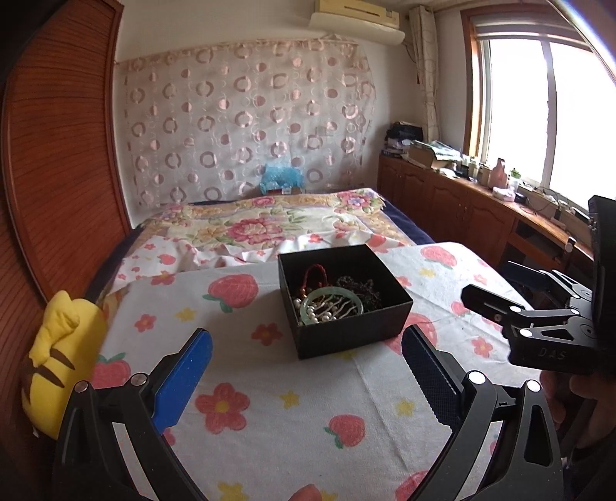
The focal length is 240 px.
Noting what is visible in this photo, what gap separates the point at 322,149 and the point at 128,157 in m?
1.80

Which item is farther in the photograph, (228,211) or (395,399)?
(228,211)

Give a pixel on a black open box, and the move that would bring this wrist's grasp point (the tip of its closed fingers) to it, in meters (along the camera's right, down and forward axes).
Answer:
(349,332), offset (0.042, 0.035, 0.099)

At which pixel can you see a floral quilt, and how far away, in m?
[262, 227], 1.143 m

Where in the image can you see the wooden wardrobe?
(46,174)

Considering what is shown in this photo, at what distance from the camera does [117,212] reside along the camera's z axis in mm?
917

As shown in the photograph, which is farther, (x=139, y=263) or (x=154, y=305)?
(x=139, y=263)

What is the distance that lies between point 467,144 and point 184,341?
7.221 feet

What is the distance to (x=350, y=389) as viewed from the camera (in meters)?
0.21

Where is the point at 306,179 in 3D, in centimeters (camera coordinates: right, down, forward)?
(-0.9, -76.4, 210.0)

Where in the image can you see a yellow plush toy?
[62, 358]

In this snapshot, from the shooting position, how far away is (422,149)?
154.3cm

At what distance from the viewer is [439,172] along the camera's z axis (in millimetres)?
1444

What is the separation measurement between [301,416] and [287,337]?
0.327 feet

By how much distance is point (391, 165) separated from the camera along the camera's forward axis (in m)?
1.99

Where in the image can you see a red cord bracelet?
[314,274]

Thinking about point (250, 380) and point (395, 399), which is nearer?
point (395, 399)

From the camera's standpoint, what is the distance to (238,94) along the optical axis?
5.059ft

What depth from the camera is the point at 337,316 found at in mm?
269

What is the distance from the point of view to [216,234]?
108.7 cm

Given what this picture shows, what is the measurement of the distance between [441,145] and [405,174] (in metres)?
0.43

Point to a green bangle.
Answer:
(333, 305)

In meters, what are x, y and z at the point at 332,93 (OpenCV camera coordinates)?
(0.222, -1.485, 1.696)
